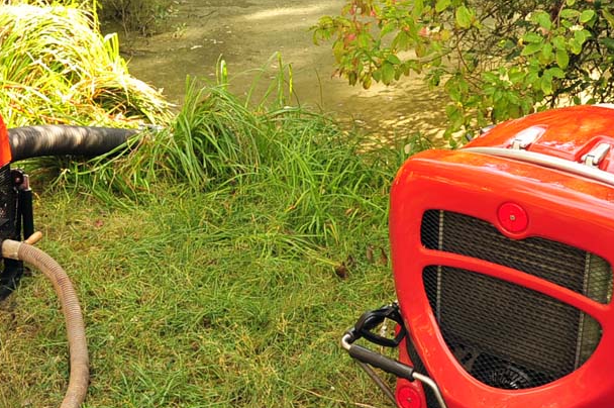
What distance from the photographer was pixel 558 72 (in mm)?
3195

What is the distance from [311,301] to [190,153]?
115cm

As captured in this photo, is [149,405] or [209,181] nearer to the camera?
[149,405]

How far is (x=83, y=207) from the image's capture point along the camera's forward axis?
403cm

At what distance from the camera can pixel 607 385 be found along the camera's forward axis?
6.51 feet

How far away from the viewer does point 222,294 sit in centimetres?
336

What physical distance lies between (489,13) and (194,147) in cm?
142

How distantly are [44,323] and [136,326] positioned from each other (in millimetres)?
319

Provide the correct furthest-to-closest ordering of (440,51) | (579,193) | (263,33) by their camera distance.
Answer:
(263,33) > (440,51) > (579,193)

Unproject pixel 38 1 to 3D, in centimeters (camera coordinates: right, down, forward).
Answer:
(-177, -134, 603)

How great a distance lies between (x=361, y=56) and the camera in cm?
375

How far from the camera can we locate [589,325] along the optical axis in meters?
2.00

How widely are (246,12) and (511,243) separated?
622 centimetres

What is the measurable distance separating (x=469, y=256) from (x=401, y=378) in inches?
14.9

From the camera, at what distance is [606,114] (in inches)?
94.2

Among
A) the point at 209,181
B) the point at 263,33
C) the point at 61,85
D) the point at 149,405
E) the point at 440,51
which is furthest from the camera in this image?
the point at 263,33

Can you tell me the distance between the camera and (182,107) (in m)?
4.41

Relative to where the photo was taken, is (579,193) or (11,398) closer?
(579,193)

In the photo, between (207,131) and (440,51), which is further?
(207,131)

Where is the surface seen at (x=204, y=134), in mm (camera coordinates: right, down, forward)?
(-471, -317, 4307)

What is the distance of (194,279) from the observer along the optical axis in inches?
137

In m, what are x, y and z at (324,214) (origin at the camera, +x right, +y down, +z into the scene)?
(0.07, 0.04, 3.89)

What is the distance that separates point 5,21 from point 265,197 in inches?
86.5
